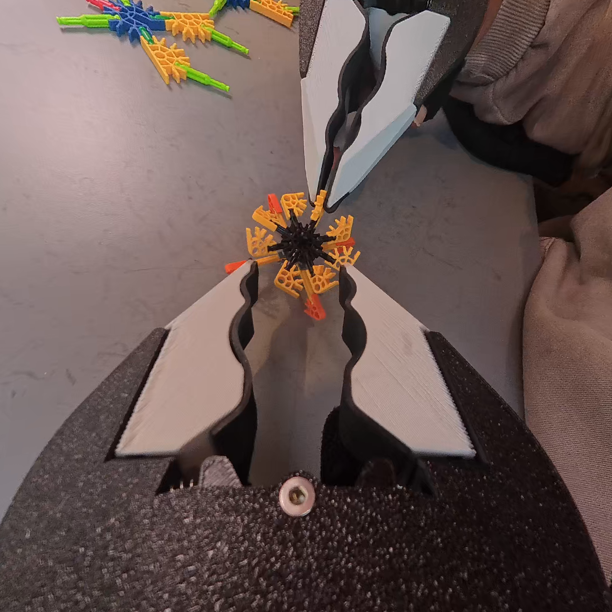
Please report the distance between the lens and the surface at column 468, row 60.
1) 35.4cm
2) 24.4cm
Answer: 2) 24.4cm
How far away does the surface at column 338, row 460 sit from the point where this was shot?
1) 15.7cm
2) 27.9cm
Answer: 1) 15.7cm
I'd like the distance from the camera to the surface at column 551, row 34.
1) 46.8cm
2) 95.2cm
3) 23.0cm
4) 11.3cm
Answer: 3) 23.0cm
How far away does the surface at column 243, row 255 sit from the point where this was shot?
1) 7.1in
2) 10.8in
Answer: 1) 7.1in
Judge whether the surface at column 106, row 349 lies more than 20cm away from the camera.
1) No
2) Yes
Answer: 1) No
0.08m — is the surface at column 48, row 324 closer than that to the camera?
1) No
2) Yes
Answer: 1) No
